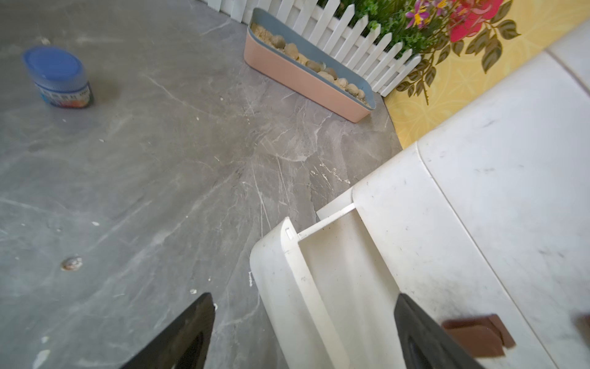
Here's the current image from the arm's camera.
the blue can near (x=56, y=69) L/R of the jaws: Left.
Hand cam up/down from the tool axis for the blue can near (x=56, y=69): Up.
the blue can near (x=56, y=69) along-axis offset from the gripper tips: 12.4 cm.
